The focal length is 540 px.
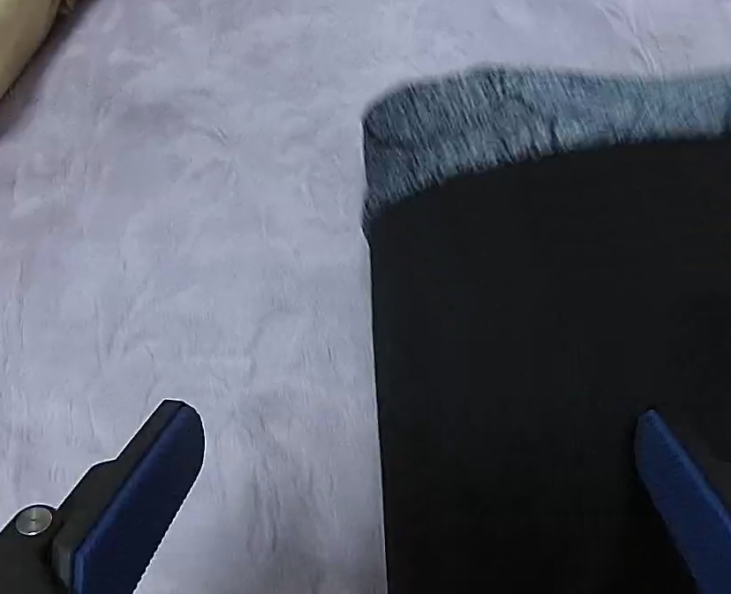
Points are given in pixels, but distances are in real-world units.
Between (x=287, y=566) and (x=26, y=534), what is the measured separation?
134 mm

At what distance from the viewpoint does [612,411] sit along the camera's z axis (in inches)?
4.31

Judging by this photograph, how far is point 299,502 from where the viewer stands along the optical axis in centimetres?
18.9

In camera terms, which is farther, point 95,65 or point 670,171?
point 95,65

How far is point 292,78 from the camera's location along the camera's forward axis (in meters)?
0.209

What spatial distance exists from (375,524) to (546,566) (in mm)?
87

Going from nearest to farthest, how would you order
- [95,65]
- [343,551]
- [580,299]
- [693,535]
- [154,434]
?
[693,535] < [154,434] < [580,299] < [343,551] < [95,65]

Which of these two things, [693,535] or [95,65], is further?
[95,65]

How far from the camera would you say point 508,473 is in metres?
0.113

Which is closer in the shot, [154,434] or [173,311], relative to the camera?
[154,434]

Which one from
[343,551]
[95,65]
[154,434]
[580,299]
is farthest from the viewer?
[95,65]

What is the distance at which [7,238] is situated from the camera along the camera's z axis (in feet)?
0.748

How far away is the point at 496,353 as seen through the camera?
12.5cm

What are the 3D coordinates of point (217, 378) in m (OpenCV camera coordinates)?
(-0.056, 0.031, 0.202)

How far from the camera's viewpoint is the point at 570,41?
0.192 metres

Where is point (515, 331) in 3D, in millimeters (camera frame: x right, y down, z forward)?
(35, 8, 126)

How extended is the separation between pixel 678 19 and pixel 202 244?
22.4 centimetres

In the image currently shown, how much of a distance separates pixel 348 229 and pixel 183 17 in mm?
139

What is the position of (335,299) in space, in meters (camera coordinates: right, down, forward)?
(-0.011, 0.001, 0.198)

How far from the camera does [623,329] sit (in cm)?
11.5

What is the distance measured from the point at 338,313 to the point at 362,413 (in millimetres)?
37

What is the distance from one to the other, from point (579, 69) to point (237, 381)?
17.9 centimetres

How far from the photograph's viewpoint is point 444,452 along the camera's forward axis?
0.398ft
